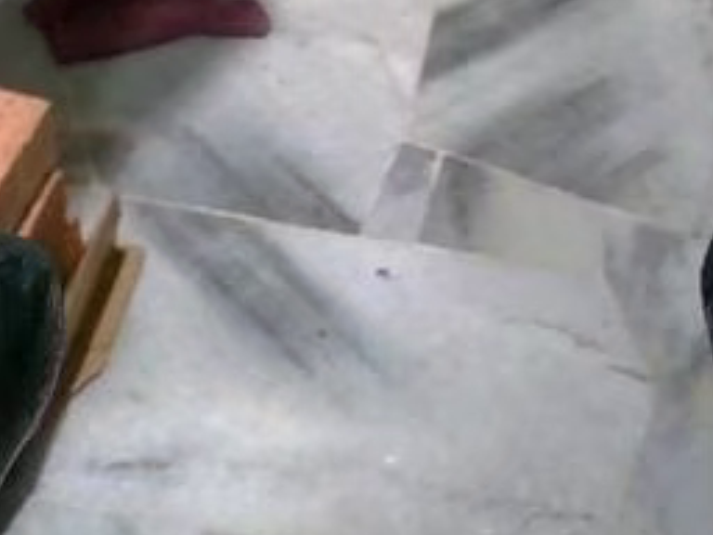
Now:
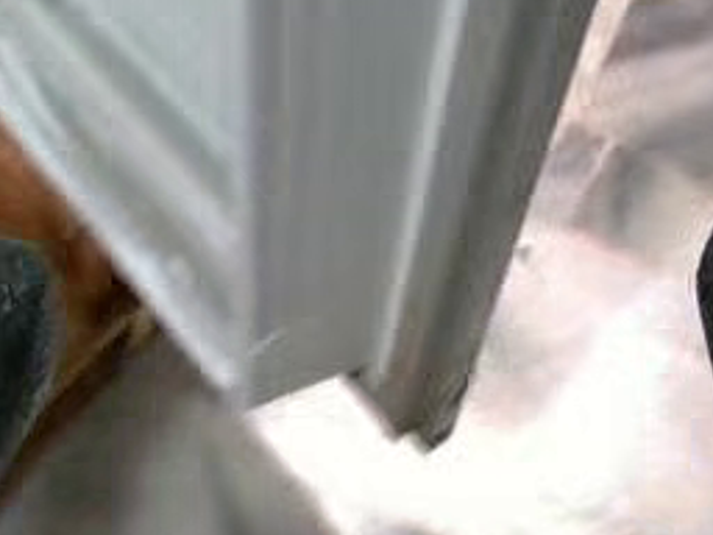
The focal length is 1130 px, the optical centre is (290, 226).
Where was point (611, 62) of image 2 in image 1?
[426, 80]
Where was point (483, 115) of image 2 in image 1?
moved
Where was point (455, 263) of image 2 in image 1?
moved
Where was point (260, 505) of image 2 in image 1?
out of view
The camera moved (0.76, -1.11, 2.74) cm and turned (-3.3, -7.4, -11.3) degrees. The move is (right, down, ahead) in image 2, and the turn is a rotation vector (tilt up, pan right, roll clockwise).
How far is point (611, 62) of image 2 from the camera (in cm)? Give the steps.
Same point in image 1: (426, 80)
Lens distortion: small
With the camera's turn undone = (426, 80) rotated by (3.3, 7.4, 11.3) degrees = (612, 54)
Shift in y = 54 - 62 = -8 px, too small to triangulate
Estimated depth ≈ 111.4 cm
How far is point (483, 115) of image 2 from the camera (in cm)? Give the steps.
Same point in image 1: it moved, so can't triangulate
Estimated depth ≈ 41.2 cm
